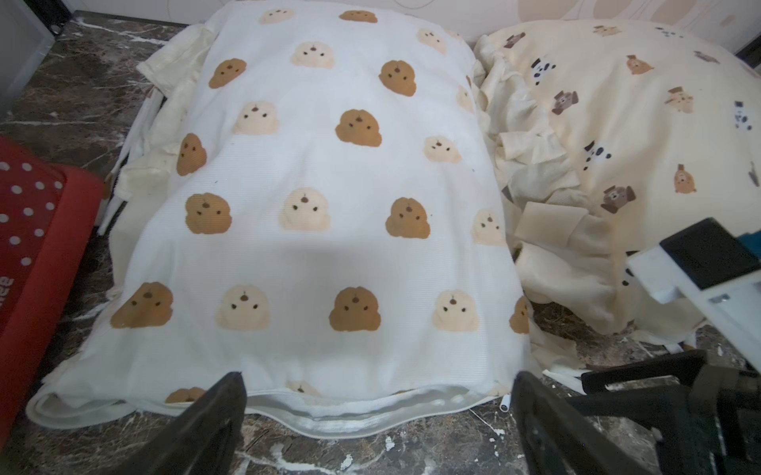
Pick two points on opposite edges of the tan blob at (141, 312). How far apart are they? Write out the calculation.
Actual size ≈ 2.9 cm
Edges: (140, 286), (142, 327)
Size in the image = √((142 − 140)² + (327 − 286)²) = 41 px
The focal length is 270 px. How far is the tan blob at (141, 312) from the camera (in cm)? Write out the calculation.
Depth = focal length × actual size / size in the image = 270 × 2.9 / 41 = 19.1 cm
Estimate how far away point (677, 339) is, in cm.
27.0
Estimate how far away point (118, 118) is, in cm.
33.0
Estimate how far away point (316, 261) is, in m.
0.214
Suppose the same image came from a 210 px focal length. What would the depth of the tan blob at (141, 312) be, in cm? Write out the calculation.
Depth = focal length × actual size / size in the image = 210 × 2.9 / 41 = 14.9 cm
